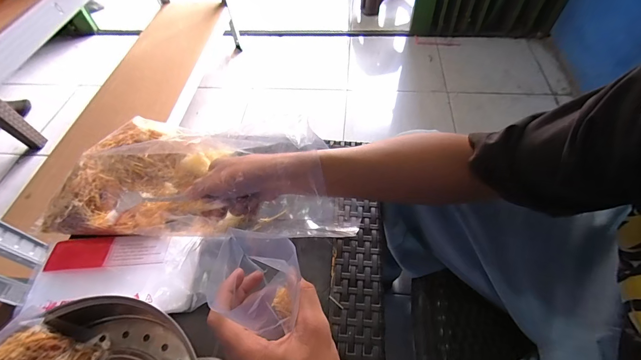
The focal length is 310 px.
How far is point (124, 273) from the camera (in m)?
0.38
